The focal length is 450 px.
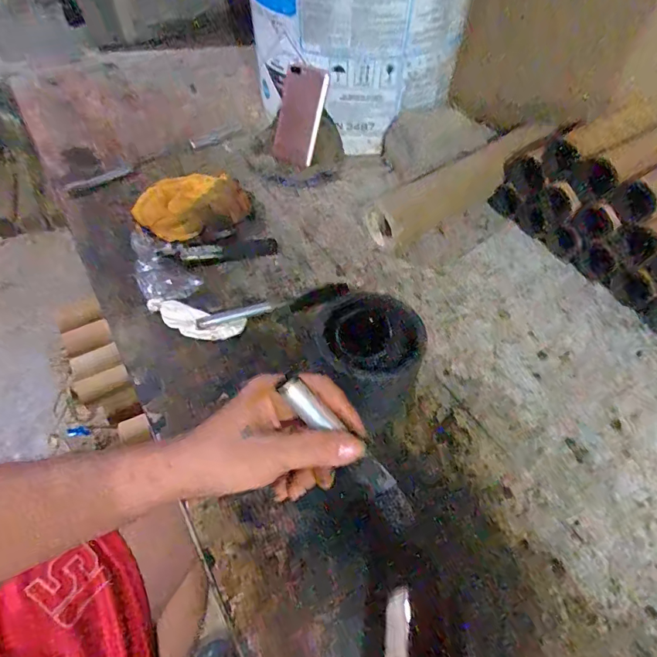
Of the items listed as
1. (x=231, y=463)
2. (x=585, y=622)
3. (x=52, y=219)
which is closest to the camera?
(x=231, y=463)

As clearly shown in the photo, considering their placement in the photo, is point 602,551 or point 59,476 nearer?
point 59,476

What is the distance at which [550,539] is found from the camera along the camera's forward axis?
395mm

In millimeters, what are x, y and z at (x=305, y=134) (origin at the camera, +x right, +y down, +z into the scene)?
(-37, -315, 730)

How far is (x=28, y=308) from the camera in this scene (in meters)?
1.11

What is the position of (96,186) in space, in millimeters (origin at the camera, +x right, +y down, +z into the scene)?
(-359, -219, 694)

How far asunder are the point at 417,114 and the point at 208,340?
506 mm

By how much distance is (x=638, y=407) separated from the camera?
48.0 cm

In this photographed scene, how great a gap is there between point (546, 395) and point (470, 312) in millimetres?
134

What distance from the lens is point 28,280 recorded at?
1.13 meters

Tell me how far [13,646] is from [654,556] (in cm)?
55.1

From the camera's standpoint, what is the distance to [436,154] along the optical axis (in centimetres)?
73.5

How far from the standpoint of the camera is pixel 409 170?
0.76 meters

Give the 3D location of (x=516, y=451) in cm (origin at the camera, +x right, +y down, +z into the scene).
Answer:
(18.7, 12.3, 44.6)

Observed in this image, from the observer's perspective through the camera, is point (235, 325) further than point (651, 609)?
Yes

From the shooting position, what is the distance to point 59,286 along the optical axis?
3.626 ft

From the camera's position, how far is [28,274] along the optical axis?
1.13 meters

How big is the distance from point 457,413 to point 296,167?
1.569ft

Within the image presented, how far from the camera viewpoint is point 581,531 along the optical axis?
400mm

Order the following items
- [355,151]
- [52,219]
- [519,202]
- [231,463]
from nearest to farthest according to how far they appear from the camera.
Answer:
[231,463], [519,202], [355,151], [52,219]

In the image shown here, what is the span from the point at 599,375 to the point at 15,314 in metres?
1.24

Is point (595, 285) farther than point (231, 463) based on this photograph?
Yes

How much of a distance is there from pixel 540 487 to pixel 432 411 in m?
0.12
